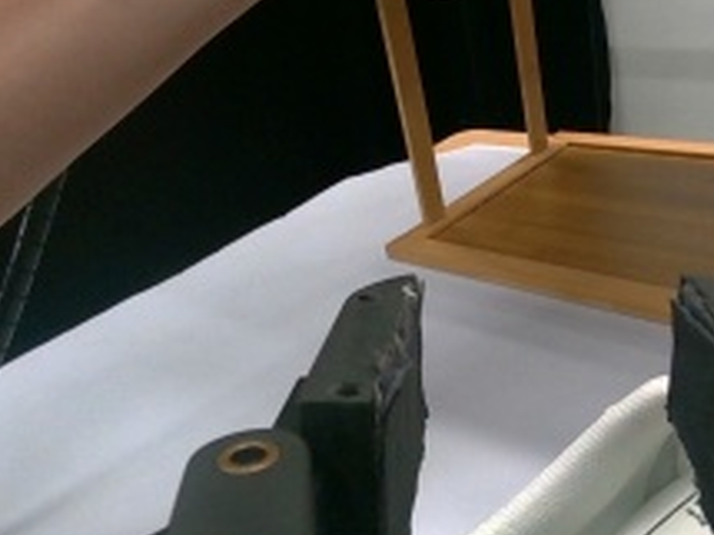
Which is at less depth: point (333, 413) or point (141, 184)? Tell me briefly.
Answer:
I'd say point (333, 413).
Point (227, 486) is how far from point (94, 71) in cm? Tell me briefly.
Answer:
22.5 centimeters
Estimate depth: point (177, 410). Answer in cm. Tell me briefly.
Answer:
About 41.4 centimeters.
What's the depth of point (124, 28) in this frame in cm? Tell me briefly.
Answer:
Close to 26.4 centimeters.
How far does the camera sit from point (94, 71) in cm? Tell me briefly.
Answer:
Estimated at 26.3 centimeters.
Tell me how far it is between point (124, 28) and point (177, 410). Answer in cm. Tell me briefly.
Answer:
I'd say 21.9 centimeters.
